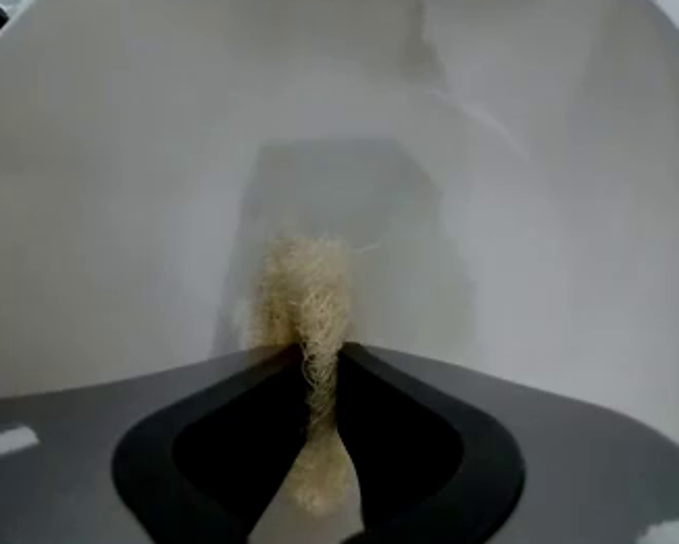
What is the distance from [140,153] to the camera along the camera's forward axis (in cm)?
13.7

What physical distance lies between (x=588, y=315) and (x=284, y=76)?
0.19 m

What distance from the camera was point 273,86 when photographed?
13.8cm

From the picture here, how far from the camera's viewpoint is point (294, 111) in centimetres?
14.2

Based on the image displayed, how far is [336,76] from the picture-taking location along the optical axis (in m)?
0.14

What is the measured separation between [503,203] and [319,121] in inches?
4.00

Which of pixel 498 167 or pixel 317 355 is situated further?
pixel 498 167

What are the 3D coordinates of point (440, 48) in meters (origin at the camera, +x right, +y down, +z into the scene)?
(0.055, -0.114, 0.134)

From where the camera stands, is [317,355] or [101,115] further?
[101,115]

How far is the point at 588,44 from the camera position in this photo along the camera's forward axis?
0.335 feet

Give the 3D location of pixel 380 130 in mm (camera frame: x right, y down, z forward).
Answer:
(21, -70, 146)

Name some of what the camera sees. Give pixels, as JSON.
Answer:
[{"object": "straw-coloured scrubber", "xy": [305, 297]}]

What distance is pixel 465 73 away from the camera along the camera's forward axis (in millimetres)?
138

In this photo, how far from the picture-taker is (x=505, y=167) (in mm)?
145

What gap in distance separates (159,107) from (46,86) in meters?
0.08

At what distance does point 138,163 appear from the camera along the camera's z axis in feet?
0.45

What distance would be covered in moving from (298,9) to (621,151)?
0.17 m
